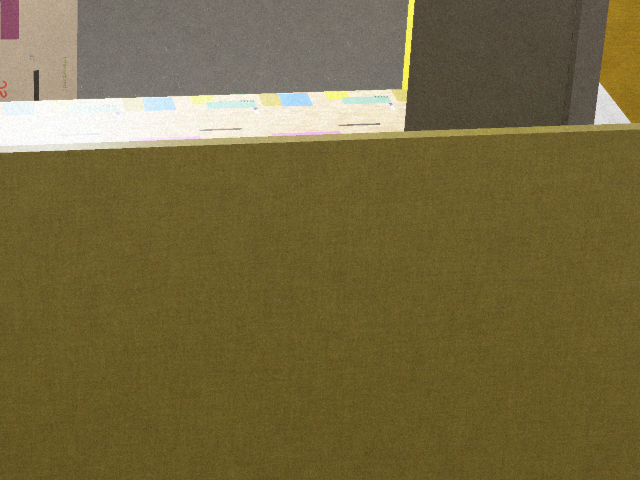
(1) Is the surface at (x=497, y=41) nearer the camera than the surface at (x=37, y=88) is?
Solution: yes
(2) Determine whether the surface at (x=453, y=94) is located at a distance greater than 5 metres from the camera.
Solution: no
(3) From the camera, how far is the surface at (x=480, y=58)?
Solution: 3.25 metres
